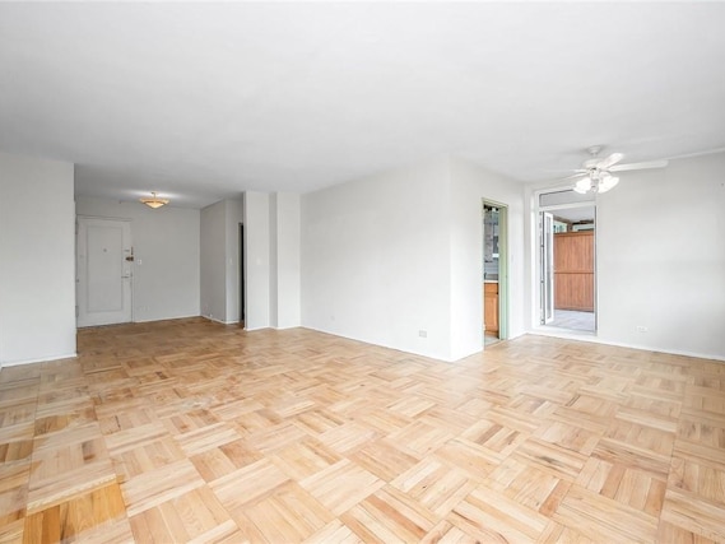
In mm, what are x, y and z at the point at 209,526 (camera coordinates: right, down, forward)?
(-676, 1130, 1529)

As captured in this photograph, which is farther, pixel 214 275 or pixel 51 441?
pixel 214 275

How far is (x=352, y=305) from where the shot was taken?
5447 millimetres

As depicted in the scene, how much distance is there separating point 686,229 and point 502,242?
2134 millimetres

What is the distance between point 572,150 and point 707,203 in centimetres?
180

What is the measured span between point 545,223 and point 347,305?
12.7ft

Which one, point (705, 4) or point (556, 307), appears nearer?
point (705, 4)

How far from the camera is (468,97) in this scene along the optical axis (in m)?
2.70

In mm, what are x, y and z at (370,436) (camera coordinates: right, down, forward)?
(54, 1119, 2337)

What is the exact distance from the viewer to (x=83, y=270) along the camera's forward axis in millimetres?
6625

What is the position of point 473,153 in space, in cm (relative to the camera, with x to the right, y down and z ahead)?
(132, -141, 408)

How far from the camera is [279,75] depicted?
240cm

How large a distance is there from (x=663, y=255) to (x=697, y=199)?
74 cm

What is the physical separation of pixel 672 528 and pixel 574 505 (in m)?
0.38

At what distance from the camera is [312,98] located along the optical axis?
8.95ft

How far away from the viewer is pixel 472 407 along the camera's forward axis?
279 centimetres

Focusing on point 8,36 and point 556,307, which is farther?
point 556,307

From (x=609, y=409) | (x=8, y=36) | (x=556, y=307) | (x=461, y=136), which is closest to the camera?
(x=8, y=36)

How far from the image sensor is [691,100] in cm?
273

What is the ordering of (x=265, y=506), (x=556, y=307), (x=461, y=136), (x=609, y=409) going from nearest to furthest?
(x=265, y=506) < (x=609, y=409) < (x=461, y=136) < (x=556, y=307)

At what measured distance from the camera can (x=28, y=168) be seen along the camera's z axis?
4202 millimetres

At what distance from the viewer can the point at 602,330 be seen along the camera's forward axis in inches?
193

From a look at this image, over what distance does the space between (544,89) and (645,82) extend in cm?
68
